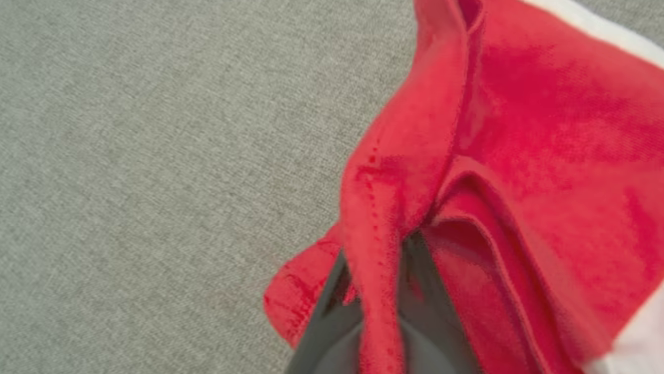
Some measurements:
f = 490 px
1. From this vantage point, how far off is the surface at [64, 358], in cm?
18.2cm.
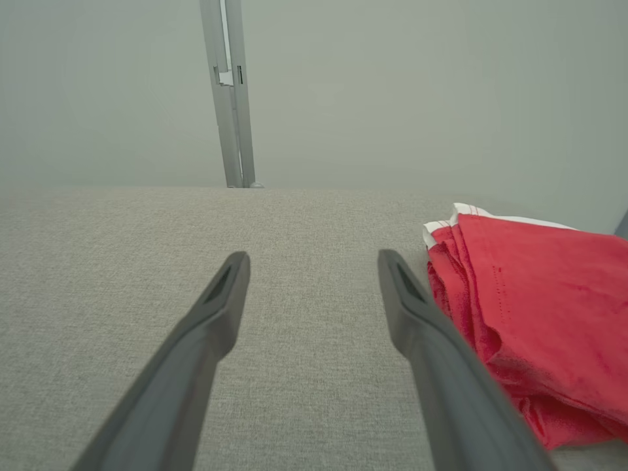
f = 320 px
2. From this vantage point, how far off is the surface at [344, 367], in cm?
21.5cm.
